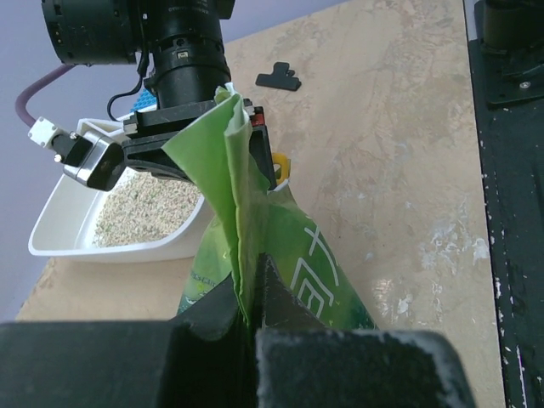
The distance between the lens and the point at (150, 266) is 48.0 cm.
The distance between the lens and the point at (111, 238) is 55.1 cm.
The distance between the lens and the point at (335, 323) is 20.3 cm.
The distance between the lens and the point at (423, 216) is 34.1 cm.
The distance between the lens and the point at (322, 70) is 54.5 cm.
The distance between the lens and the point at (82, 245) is 57.3 cm.
